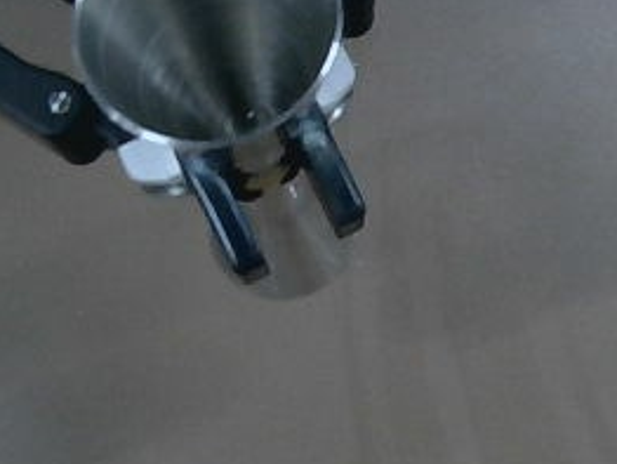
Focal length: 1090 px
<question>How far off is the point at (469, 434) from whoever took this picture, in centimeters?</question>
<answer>That's 36.7 cm.</answer>
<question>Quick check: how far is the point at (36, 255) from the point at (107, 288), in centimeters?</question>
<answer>About 4.1 cm apart.</answer>
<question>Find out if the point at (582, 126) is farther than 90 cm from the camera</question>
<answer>No</answer>
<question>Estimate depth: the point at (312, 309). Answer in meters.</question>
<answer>Depth: 0.416 m.</answer>
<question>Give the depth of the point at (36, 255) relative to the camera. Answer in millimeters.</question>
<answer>Somewhere near 464 mm.</answer>
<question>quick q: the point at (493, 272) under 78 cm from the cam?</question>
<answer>Yes</answer>
